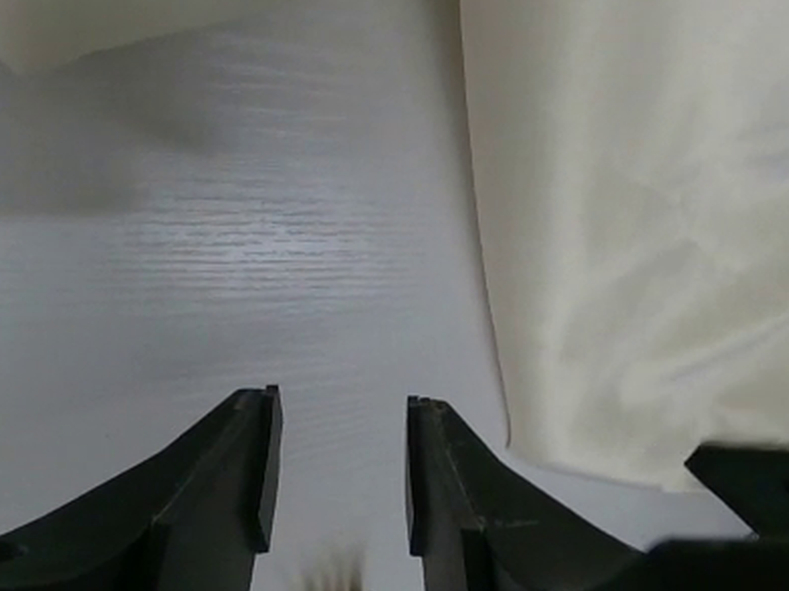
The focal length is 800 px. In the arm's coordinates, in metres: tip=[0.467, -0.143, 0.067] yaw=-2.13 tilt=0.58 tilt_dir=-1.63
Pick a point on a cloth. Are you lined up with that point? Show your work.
Cloth: pixel (739, 43)
Where the gripper would land: (244, 297)
Offset right in the image ≈ 0.145 m
Offset up in the image ≈ 0.039 m
Image right, in the arm's axes = (cos(yaw), sin(yaw)) = (cos(-2.13), sin(-2.13)) = (-0.531, -0.848)
Image up, in the arm's axes = (-sin(yaw), cos(yaw)) = (0.848, -0.531)
Move = offset right × image right + offset up × image up = 0.145 × (-0.531, -0.848) + 0.039 × (0.848, -0.531) = (-0.044, -0.144) m
Goal = tip + move = (0.467, -0.143) + (-0.044, -0.144) = (0.423, -0.287) m
Distance to move = √((-0.044)² + (-0.144)²) = 0.151 m
Lined up (within 0.02 m)? 0.151 ≥ 0.02, so no
